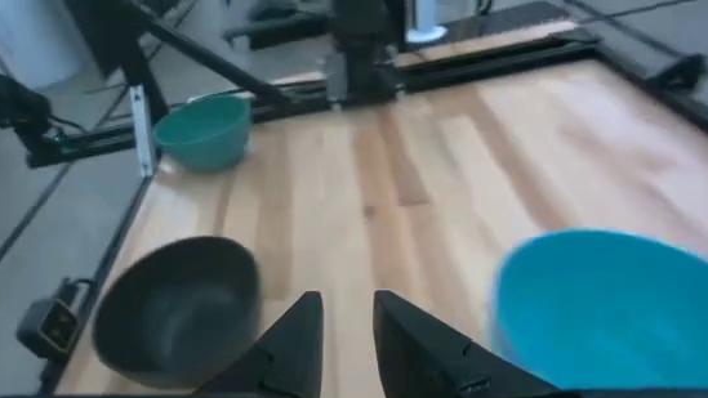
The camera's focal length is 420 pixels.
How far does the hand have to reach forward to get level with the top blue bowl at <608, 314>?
approximately 15.5cm
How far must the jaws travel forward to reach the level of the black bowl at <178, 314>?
approximately 26.5cm
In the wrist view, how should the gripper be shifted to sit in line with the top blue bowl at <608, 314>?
right by 19.9cm; down by 9.9cm
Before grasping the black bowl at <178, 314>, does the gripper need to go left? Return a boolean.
true
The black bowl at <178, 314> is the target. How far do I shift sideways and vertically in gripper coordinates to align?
left by 13.9cm; down by 16.6cm
